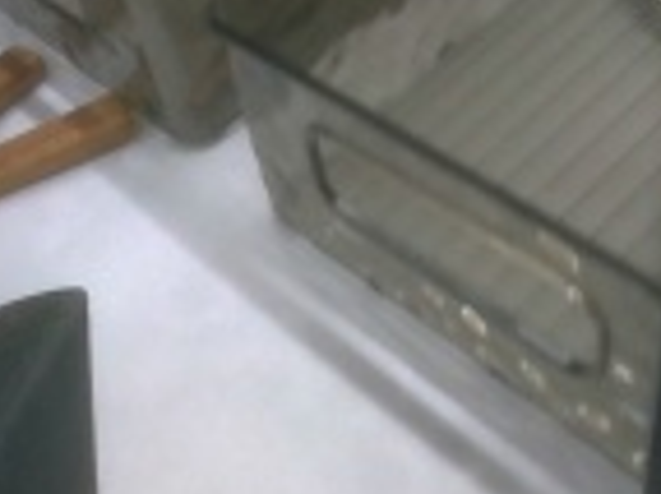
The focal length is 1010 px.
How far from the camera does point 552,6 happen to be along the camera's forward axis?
13.20 inches

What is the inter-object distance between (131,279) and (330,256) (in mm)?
59

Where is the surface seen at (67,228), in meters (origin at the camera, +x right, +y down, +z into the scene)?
(-0.082, -0.006, 0.308)

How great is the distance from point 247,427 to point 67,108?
0.469ft

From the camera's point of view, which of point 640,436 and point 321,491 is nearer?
point 640,436

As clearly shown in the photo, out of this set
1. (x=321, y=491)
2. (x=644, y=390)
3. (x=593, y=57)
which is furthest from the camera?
(x=593, y=57)

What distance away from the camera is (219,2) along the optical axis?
0.796ft

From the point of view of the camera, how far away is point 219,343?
274 millimetres

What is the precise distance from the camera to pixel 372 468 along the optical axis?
0.25 m

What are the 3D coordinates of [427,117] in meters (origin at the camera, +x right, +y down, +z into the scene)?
(0.029, -0.039, 0.313)

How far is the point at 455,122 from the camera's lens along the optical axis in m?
0.31

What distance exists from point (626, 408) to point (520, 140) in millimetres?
110

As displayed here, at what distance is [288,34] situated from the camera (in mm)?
266

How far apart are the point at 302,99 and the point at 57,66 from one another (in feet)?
0.52

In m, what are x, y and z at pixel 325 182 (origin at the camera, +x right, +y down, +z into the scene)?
(-0.001, -0.016, 0.253)

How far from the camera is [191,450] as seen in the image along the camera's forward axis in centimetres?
25.6

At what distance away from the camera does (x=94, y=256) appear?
0.982ft

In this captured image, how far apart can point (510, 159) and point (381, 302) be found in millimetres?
60

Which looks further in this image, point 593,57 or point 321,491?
point 593,57

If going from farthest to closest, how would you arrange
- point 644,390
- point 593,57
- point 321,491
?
point 593,57, point 321,491, point 644,390

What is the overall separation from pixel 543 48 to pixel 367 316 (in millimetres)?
112

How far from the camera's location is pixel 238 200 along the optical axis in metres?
0.30
